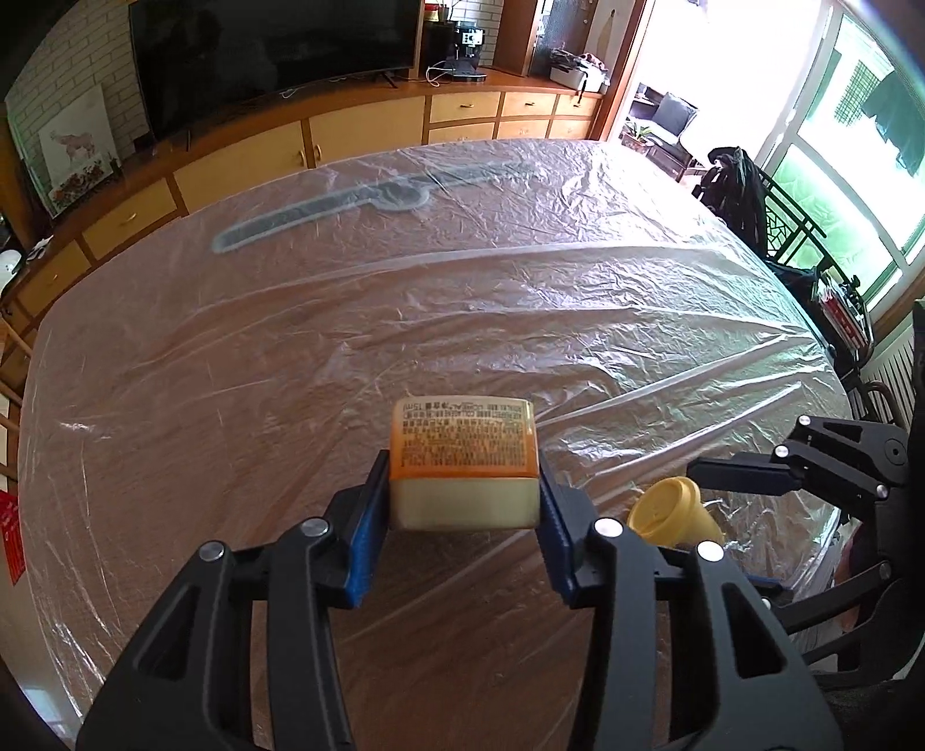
> The orange-labelled jar at 462,456 or the plastic-covered desk at 404,288: which one is nearer the camera?
the orange-labelled jar
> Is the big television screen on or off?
Off, the screen is dark
> In this image, is the orange-labelled jar at 462,456 narrower than 2 cm?
no
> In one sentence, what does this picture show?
A black gripper holds a small container over a table covered in clear plastic, with a yellow cup-like object nearby and a television and cabinets in the background.
> how far the plastic-covered desk at 404,288 from the orange-labelled jar at 462,456
approximately 11.7 cm
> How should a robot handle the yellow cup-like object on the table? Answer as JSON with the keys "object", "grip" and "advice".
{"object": "yellow cup-like object", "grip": "gentle, around its sides", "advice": "Lift it straight up so the loose plastic cover is not dragged along."}
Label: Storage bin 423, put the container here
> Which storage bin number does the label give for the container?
The label says storage bin 423.
